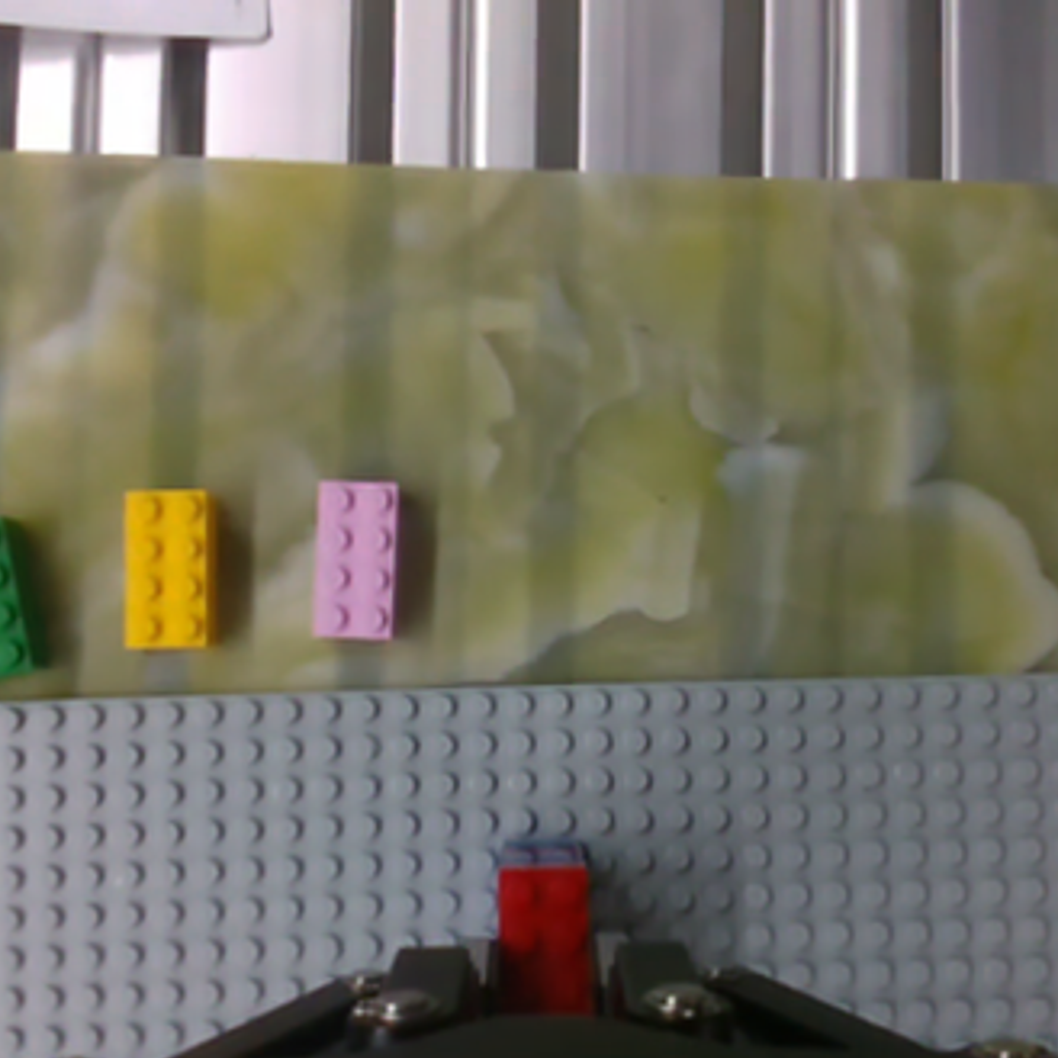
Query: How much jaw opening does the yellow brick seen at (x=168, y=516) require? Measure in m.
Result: I'd put it at 0.017 metres.
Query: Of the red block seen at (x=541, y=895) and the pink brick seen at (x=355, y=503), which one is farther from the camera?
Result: The pink brick is the farther one.
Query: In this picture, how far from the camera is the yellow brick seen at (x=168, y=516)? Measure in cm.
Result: I'd estimate 29.1 centimetres.
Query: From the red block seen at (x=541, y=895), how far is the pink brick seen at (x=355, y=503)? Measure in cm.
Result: It comes to 9.9 centimetres.
